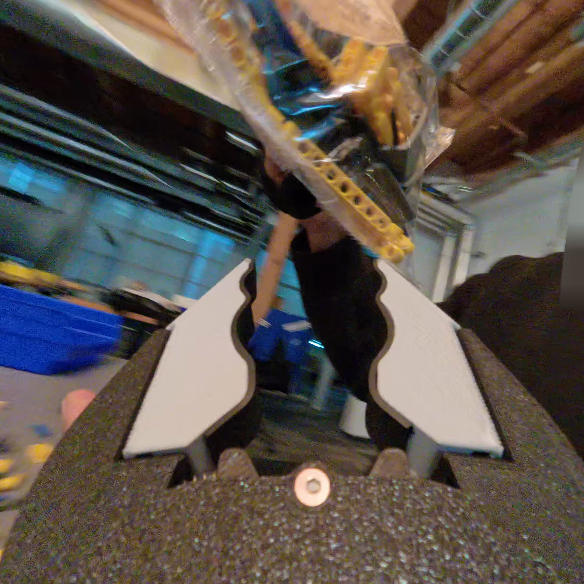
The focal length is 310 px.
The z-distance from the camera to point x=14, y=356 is 505 mm.
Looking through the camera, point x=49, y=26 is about 2450 mm away.
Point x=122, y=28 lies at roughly 2476 mm from the camera.
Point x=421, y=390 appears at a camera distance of 71 mm.
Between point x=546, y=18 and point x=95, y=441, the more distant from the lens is point x=546, y=18.
